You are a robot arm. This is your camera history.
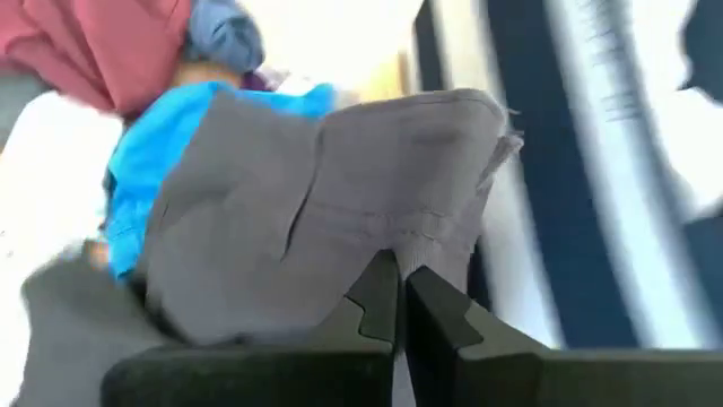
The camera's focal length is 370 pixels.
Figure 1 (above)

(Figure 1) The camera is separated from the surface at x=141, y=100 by thirty centimetres.
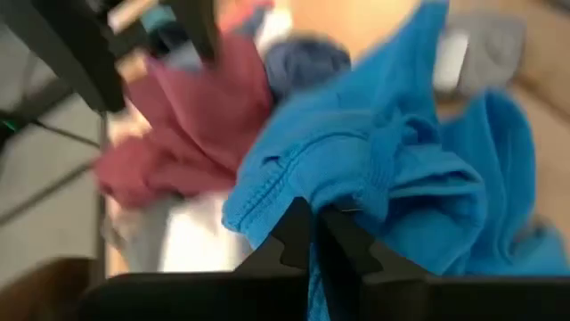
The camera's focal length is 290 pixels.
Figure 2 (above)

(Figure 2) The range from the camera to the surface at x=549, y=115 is eighteen centimetres.
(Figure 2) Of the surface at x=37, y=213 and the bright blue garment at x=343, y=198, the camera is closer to the bright blue garment at x=343, y=198.
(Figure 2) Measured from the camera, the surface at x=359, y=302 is six centimetres away.
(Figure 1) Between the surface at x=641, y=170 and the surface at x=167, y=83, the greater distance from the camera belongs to the surface at x=167, y=83.
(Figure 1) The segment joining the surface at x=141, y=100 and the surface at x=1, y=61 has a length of eight centimetres.
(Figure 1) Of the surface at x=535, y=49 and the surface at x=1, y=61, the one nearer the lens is the surface at x=535, y=49.
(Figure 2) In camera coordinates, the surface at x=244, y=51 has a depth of twenty-seven centimetres.
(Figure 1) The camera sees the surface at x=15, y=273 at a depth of twenty-five centimetres.
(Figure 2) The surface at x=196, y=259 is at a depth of nineteen centimetres.
